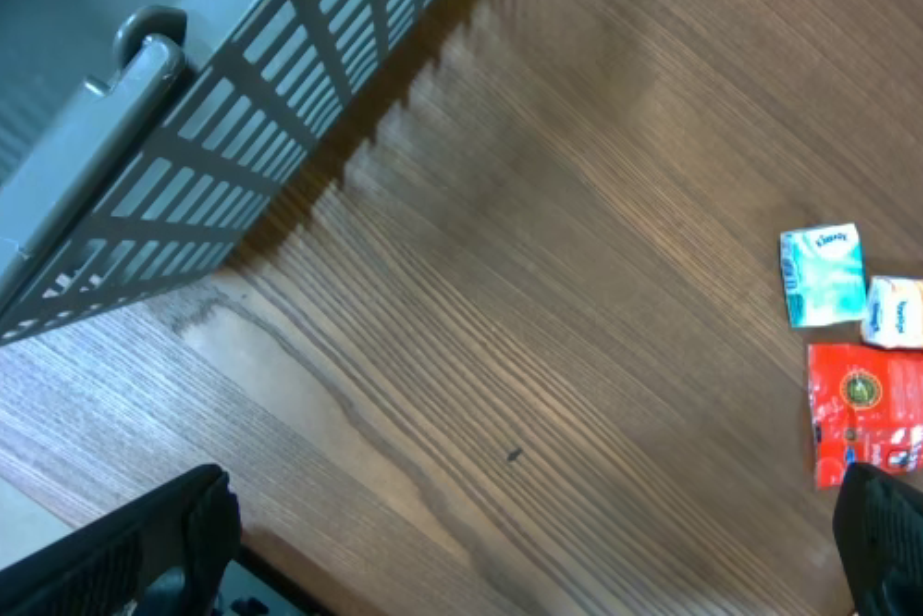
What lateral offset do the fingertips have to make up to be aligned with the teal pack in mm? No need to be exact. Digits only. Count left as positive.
-208
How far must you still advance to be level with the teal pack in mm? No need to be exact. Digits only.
331
